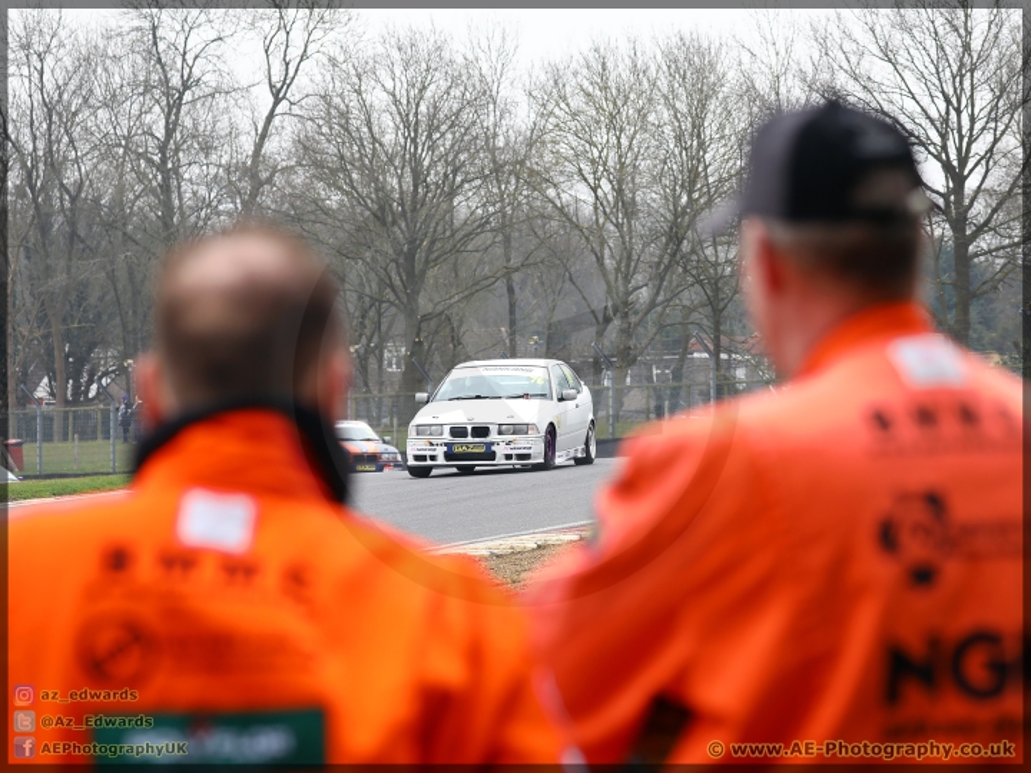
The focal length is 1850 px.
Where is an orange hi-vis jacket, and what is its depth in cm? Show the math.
Pixel: (258, 624)
Edges: (13, 577), (529, 676)
Span in pixels = √((529 - 13)² + (676 - 577)²) = 525 px
Real span ≈ 51.8 cm
Depth = focal length · real span / span in pixels = 1850 · 51.8 / 525 = 182.5 cm
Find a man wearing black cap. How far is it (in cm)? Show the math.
Pixel: (808, 510)
Edges: (739, 762), (899, 138)
Span in pixels = √((899 - 739)² + (762 - 138)²) = 644 px
Real span ≈ 66.2 cm
Depth = focal length · real span / span in pixels = 1850 · 66.2 / 644 = 190.2 cm
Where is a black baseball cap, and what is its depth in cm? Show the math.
Pixel: (829, 171)
Edges: (715, 214), (915, 168)
Span in pixels = √((915 - 715)² + (214 - 168)²) = 205 px
Real span ≈ 21.9 cm
Depth = focal length · real span / span in pixels = 1850 · 21.9 / 205 = 197.6 cm
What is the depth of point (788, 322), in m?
1.969
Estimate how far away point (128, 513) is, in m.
1.847
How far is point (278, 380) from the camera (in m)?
1.865
